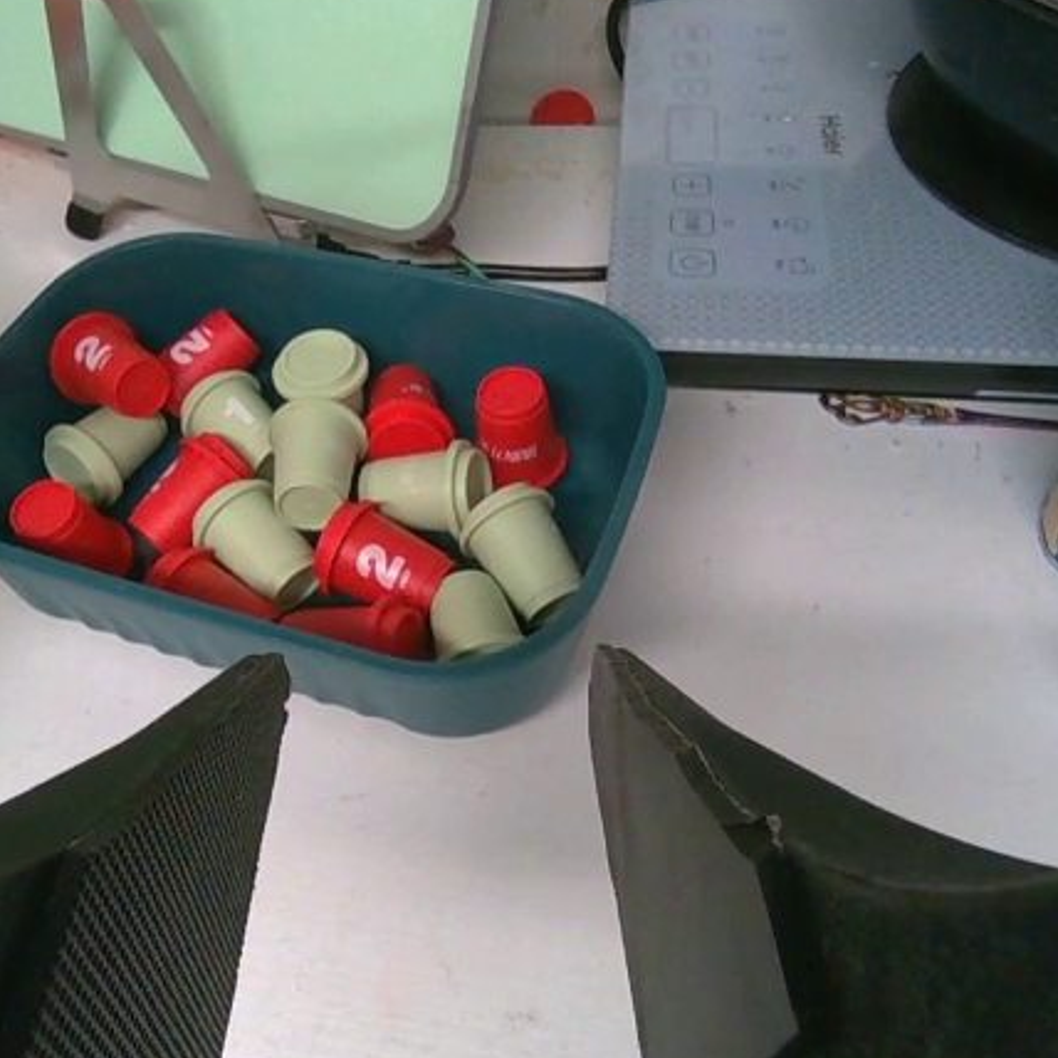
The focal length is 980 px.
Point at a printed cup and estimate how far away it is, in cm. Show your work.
Location: (515, 542)
Edges: (494, 577), (555, 523)
Size in pixels = √((555 − 494)² + (577 − 523)²) = 81 px
Physical size ≈ 2.8 cm
Depth = focal length × physical size / size in pixels = 980 × 2.8 / 81 = 33.9 cm
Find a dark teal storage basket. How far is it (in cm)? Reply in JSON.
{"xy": [461, 327], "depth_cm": 36.7}
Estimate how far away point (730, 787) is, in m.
0.090
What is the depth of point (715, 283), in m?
0.370
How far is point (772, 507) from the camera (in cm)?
36.5
